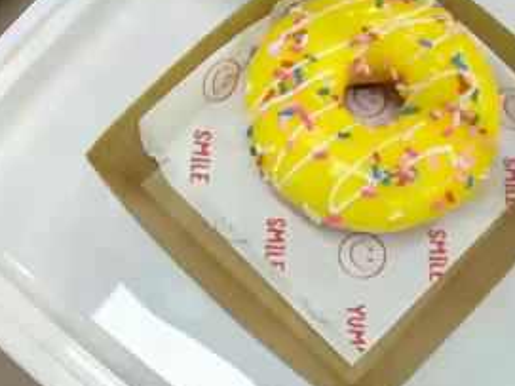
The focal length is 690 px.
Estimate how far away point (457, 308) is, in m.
0.231
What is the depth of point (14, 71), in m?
0.230
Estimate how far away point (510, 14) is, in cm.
27.4
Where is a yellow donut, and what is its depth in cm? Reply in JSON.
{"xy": [356, 173], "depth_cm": 22.0}
